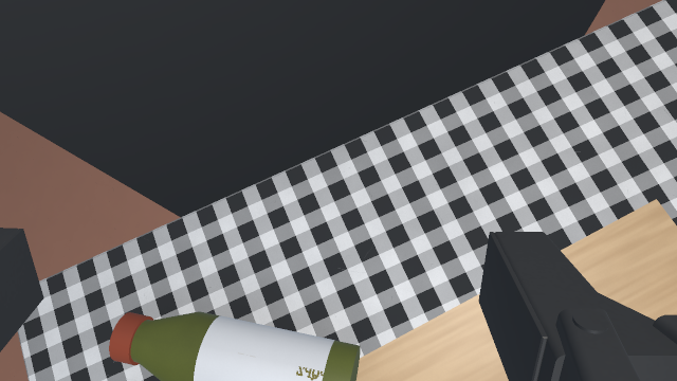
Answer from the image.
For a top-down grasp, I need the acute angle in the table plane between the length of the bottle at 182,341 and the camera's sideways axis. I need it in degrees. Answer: ~12°
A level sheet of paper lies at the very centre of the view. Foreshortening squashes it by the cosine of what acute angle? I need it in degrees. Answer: ~18°
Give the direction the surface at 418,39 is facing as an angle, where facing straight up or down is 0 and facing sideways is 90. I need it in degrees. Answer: ~90°
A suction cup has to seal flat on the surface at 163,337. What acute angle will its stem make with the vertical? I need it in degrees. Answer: ~28°
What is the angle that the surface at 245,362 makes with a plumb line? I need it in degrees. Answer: ~83°
